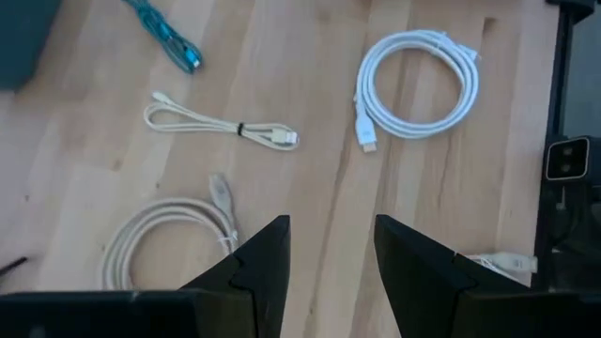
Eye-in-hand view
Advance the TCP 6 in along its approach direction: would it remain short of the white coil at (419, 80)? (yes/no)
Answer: yes
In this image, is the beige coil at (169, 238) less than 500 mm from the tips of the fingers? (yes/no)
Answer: yes
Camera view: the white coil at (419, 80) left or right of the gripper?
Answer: right
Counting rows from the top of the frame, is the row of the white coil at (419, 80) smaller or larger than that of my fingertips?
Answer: smaller
